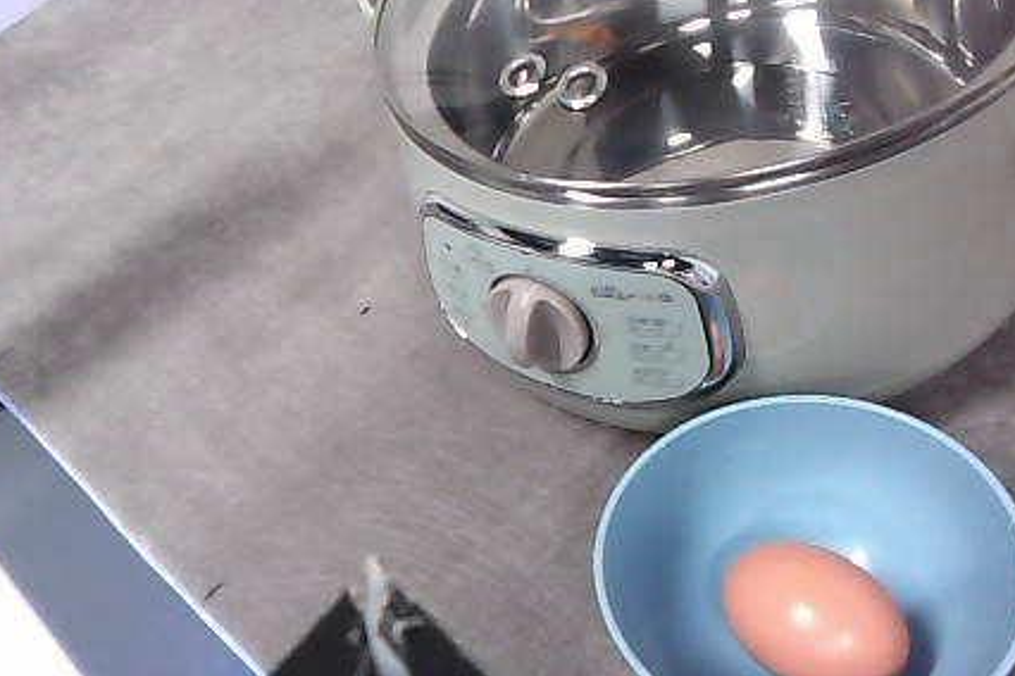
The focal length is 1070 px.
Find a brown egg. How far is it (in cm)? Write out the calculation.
Position in the image: (816, 617)
Edge pixels: (777, 675), (851, 564)
Size in the image = sqrt((851 - 777)**2 + (675 - 564)**2) = 133 px
Real size ~ 4.2 cm
Depth = focal length * real size / size in the image = 1070 * 4.2 / 133 = 33.8 cm
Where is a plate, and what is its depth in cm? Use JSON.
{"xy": [668, 558], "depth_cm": 36.8}
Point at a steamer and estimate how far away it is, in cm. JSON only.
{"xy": [835, 317], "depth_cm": 34.0}
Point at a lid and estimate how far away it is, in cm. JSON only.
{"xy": [715, 34], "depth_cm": 45.5}
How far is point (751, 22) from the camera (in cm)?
44.9
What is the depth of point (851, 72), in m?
0.443
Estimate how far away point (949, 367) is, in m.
0.405
